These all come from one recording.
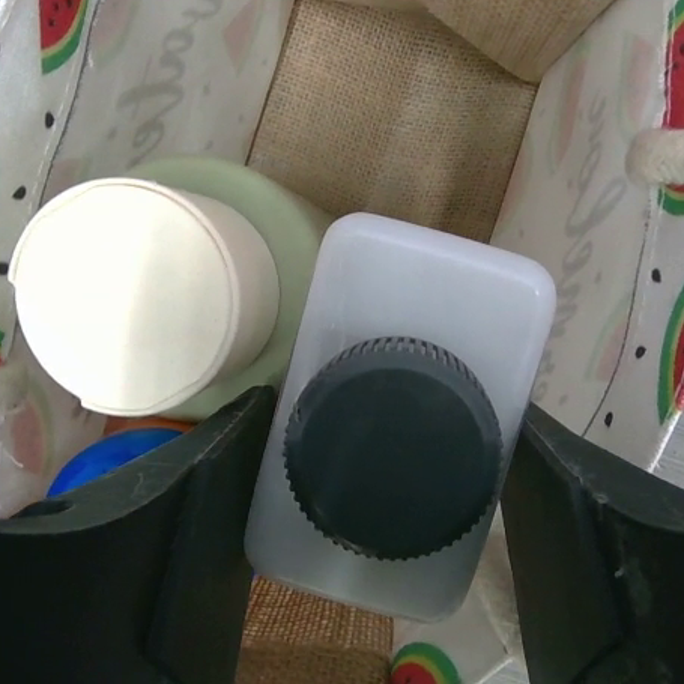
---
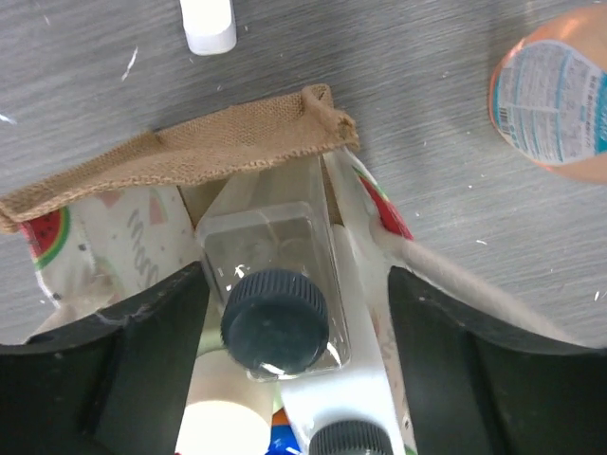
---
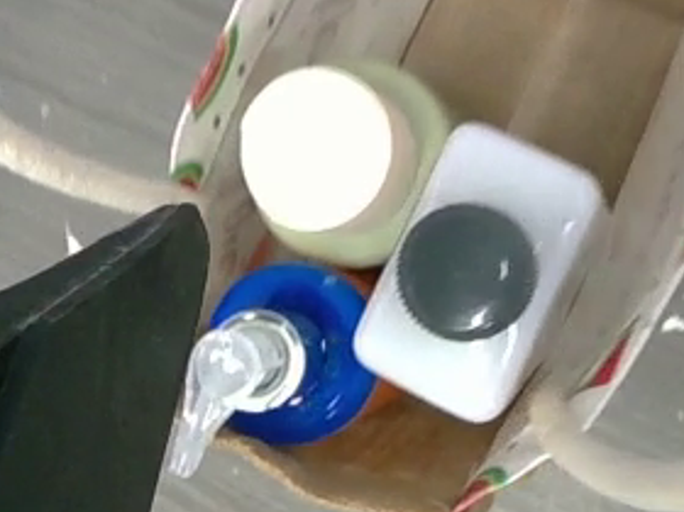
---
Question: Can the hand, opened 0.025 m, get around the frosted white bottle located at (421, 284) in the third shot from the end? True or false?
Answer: false

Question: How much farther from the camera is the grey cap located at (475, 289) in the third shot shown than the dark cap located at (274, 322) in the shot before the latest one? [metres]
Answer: 0.127

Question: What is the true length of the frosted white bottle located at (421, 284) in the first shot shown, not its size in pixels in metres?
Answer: 0.072

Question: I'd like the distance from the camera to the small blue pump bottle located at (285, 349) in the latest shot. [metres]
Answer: 0.267

